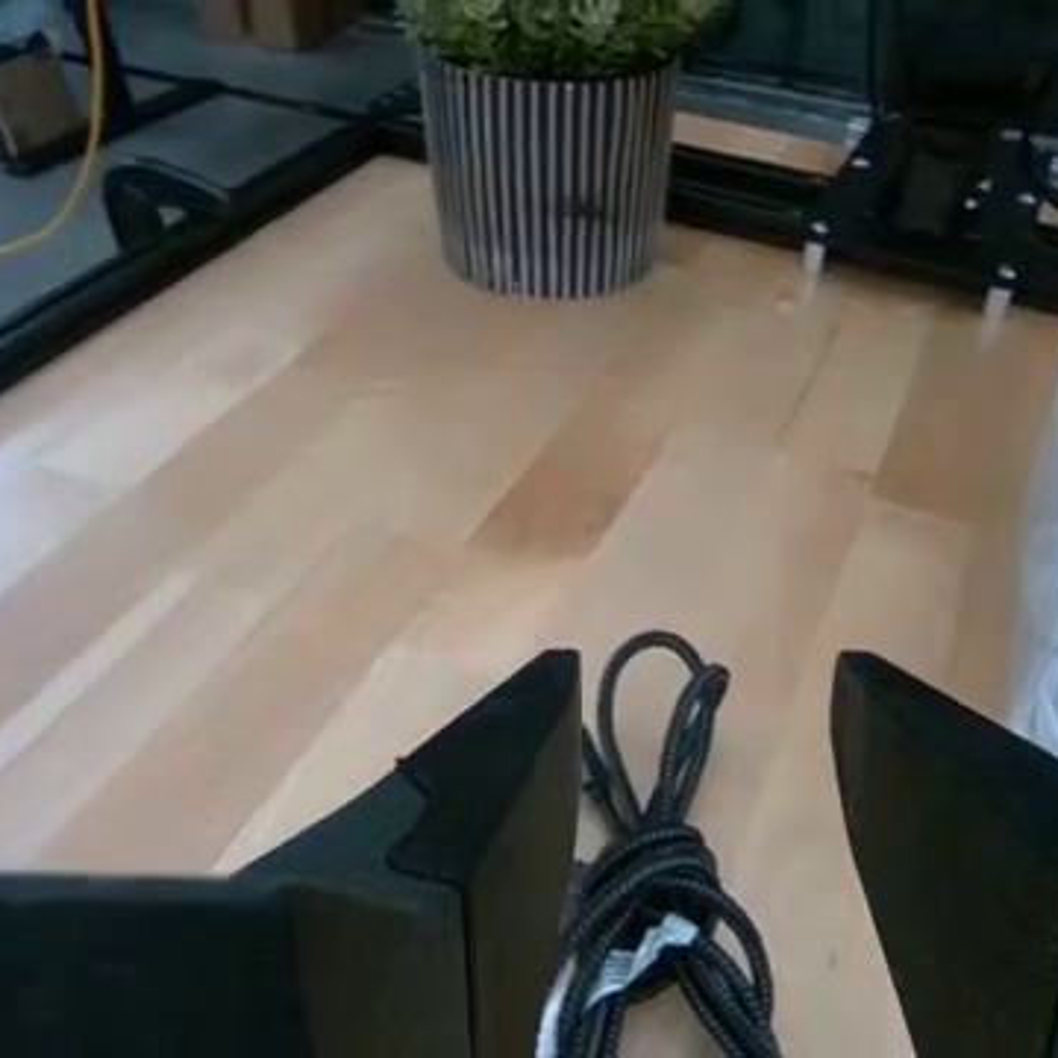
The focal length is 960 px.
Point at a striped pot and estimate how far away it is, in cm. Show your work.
Location: (551, 148)
Endpoints: (432, 171), (667, 185)
Apparent size = sqrt((667 - 432)^2 + (185 - 171)^2) = 235 px
Real size ≈ 12.6 cm
Distance from the camera = focal length * real size / apparent size = 960 * 12.6 / 235 = 51.5 cm
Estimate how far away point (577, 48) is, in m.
0.430
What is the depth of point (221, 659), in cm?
33.8
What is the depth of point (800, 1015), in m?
0.262
